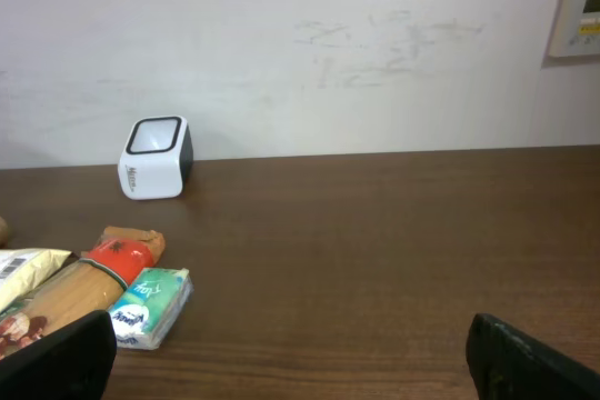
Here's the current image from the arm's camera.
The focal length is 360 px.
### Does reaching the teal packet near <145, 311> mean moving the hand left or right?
Left.

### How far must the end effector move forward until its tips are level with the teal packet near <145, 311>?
0.161 m.

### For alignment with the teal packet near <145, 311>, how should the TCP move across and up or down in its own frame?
Left by 0.121 m; down by 0.139 m.

